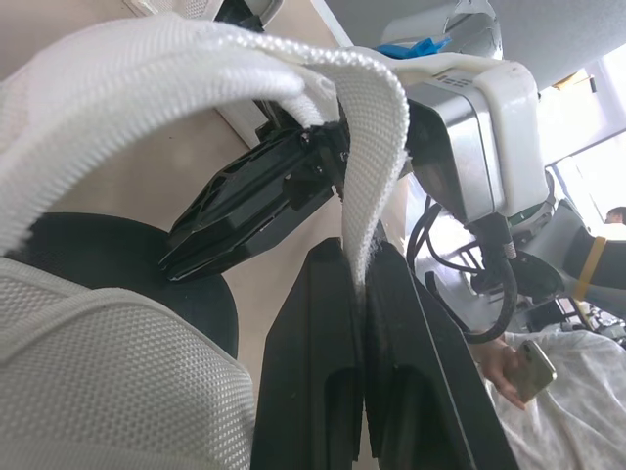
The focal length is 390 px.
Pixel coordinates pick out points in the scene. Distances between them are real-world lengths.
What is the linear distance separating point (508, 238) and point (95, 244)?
0.14 metres

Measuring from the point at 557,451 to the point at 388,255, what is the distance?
0.96 m

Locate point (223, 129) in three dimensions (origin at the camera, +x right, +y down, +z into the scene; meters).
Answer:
(-0.057, -0.064, 0.236)

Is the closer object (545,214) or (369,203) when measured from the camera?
(369,203)

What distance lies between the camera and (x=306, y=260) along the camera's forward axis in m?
0.08

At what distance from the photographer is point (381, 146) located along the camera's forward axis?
0.08m

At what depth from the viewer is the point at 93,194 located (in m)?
0.15

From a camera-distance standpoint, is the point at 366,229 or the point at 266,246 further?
the point at 266,246

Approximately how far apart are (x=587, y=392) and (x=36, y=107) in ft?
3.48

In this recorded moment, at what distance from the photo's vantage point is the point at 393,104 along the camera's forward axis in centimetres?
7.2

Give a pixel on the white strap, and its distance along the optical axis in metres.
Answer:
[375,126], 0.075 metres

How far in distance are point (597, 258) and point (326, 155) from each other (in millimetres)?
229

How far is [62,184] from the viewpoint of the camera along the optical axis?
0.07 metres

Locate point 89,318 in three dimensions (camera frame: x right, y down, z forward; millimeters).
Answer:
(-48, 18, 81)

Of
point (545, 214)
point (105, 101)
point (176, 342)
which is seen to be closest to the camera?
point (105, 101)

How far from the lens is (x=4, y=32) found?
151mm

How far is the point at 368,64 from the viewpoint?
6.8cm

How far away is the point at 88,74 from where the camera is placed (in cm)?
6.3
